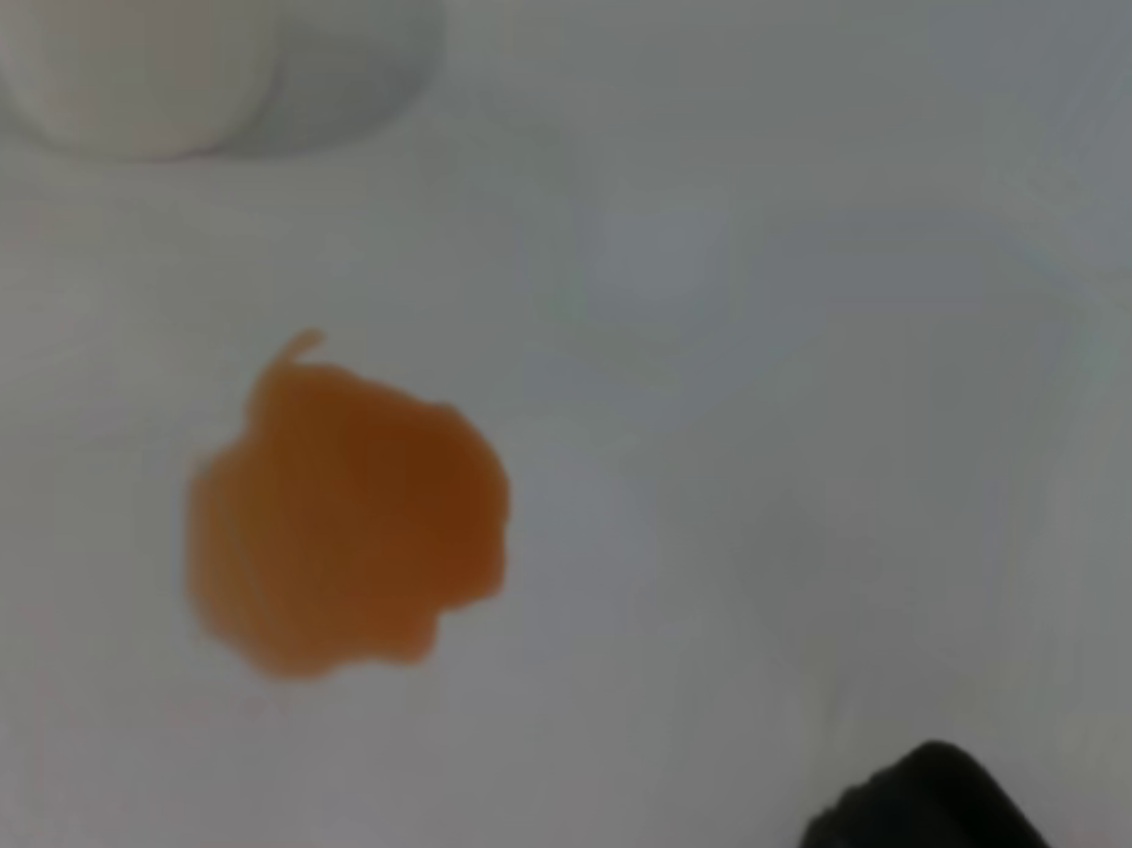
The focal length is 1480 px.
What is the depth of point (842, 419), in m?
0.27
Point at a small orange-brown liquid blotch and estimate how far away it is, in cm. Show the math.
Location: (348, 524)
Edge pixels: (262, 665), (431, 404)
Span in pixels = √((431 - 262)² + (665 - 404)²) = 311 px
Real span ≈ 5.5 cm
Distance = focal length × real span / span in pixels = 1480 × 5.5 / 311 = 26.2 cm
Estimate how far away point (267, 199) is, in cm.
29.0
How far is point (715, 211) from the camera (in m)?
0.30
